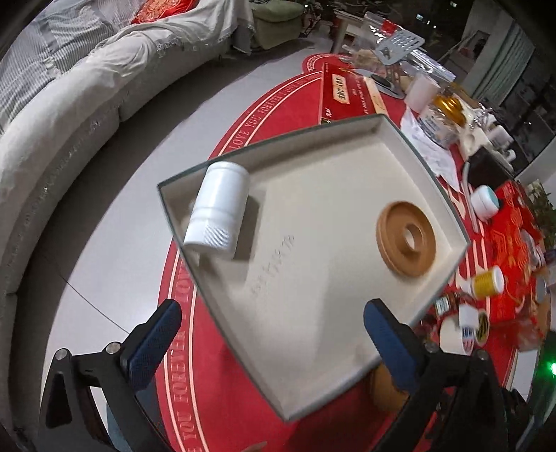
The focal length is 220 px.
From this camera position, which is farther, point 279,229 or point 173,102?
point 173,102

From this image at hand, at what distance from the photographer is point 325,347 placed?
157 millimetres

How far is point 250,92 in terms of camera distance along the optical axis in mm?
1058

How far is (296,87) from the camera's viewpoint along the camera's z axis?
1.128 ft

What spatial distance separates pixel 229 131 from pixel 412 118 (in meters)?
0.384

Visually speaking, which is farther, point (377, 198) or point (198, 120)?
point (198, 120)

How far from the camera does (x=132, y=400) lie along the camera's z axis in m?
0.037

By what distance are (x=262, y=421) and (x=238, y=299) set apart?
0.111m

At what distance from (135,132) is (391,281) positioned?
3.633ft

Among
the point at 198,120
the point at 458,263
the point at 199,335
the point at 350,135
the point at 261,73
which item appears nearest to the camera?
the point at 199,335

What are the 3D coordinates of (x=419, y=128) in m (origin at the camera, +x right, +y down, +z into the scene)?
(0.308, -0.218, 0.365)

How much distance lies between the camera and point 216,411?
0.411 ft

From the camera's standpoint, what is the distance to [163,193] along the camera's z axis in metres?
0.167

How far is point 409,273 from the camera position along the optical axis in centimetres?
18.0

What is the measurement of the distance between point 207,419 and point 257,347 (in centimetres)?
8.3

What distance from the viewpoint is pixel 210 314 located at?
0.447 ft

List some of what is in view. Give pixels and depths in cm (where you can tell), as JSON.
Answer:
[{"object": "grey sofa", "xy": [65, 103]}, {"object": "brown wooden ring", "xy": [407, 238]}, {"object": "shallow white box tray", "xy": [313, 196], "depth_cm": 21.3}, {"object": "red round mat", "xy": [242, 405], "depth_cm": 13.2}, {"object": "white bottle", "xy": [217, 210], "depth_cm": 15.4}]

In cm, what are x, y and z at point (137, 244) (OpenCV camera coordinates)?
(-45.3, 5.5, 59.9)
